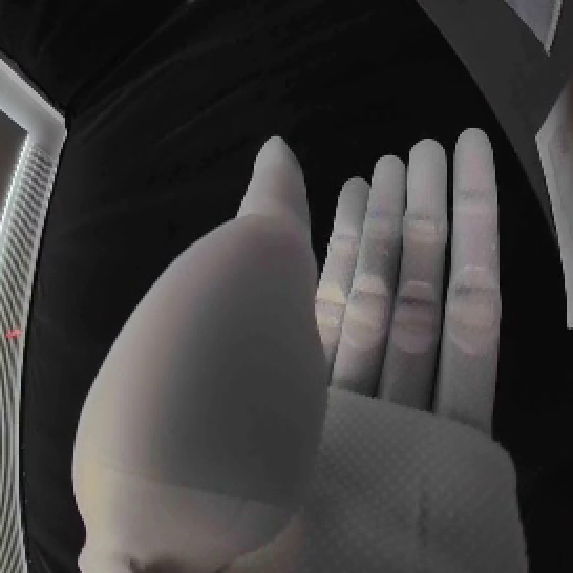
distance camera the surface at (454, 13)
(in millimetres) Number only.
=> 225
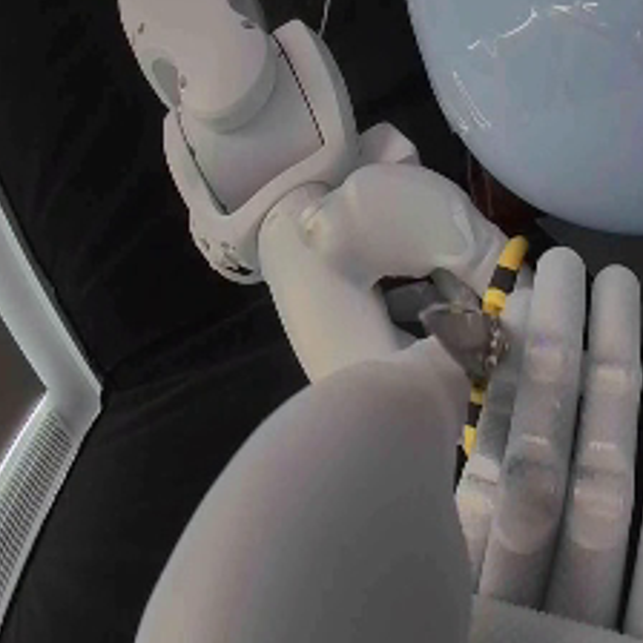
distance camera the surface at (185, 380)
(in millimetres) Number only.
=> 1340
